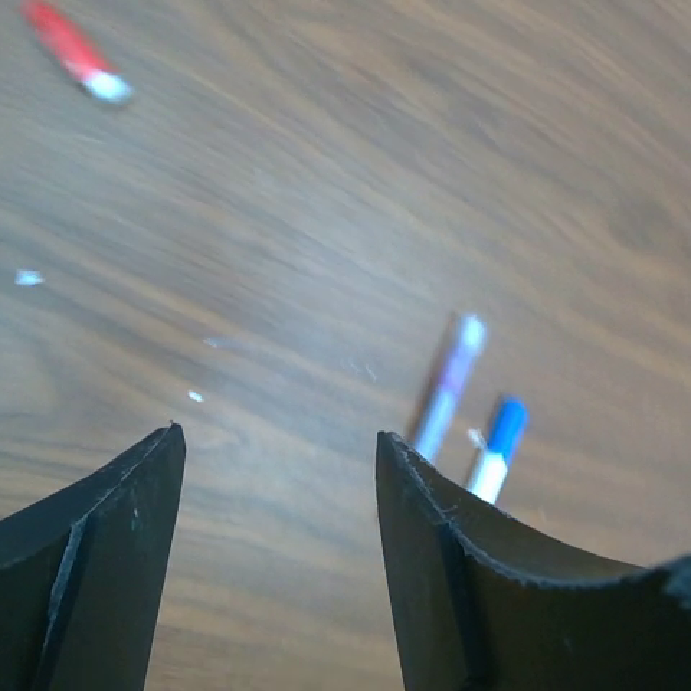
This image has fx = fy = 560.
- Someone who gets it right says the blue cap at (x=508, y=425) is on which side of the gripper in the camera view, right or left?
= right
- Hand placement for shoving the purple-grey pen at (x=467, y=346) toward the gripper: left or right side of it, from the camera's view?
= right
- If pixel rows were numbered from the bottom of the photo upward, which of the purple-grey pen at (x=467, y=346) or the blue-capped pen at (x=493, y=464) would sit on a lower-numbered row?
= the blue-capped pen
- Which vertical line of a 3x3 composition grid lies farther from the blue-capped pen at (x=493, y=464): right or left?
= left
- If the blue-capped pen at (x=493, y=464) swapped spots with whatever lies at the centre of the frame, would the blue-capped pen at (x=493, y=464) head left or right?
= left
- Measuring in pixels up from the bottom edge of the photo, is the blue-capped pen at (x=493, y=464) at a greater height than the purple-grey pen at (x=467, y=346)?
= no
